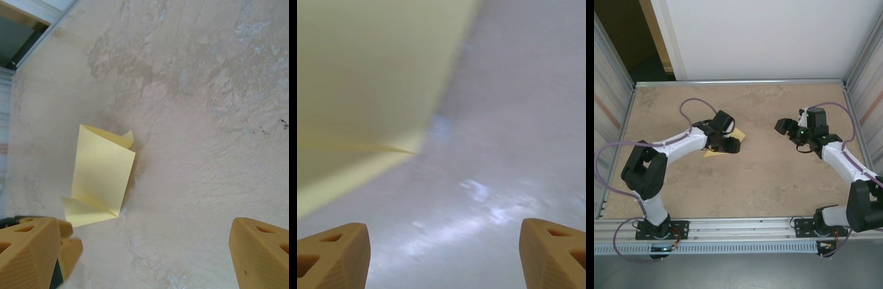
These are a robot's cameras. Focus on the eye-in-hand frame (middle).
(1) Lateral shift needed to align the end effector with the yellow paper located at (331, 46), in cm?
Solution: That's 5.1 centimetres left.
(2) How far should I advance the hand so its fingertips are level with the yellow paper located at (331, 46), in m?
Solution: Close to 0.066 metres.
